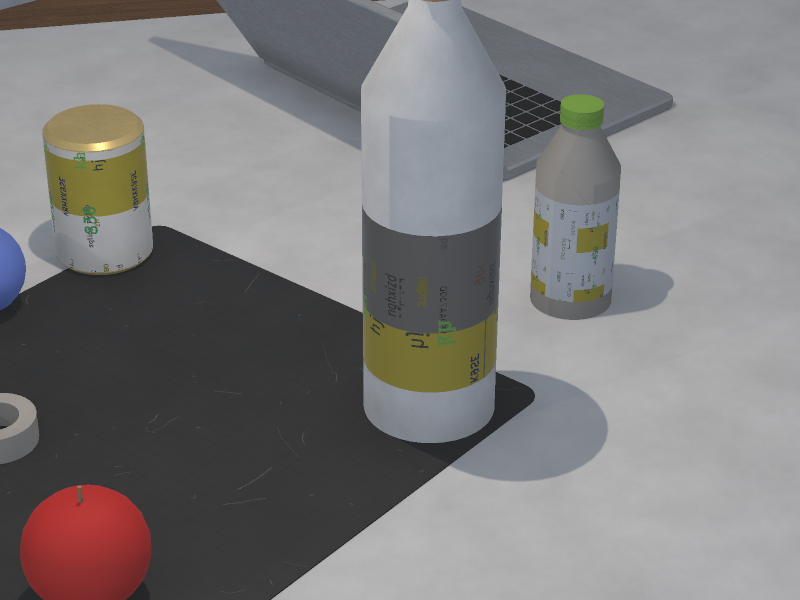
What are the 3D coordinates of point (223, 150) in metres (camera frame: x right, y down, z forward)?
(-0.150, -0.127, 1.550)

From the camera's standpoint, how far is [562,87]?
1.631 meters

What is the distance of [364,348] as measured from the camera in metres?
1.192

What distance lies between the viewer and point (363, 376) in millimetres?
1213

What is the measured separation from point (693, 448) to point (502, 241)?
29.3cm

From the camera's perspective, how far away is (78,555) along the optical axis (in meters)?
1.007

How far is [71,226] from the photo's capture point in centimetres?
134.9

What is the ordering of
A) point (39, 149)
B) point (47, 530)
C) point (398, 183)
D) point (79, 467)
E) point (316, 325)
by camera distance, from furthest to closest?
point (39, 149)
point (316, 325)
point (79, 467)
point (398, 183)
point (47, 530)

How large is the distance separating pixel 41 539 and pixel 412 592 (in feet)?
0.710

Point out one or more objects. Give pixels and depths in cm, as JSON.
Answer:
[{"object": "bottle", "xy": [575, 215], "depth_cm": 127.6}]

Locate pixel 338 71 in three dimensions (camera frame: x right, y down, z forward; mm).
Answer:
(-53, -196, 1562)

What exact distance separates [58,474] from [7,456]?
37 mm

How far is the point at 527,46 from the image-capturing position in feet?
5.603

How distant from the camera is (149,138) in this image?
1569 mm

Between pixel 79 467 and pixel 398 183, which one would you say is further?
pixel 79 467

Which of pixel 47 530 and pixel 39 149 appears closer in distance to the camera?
pixel 47 530

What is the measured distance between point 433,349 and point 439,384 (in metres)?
0.027

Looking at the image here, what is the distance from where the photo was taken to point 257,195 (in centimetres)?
148.1
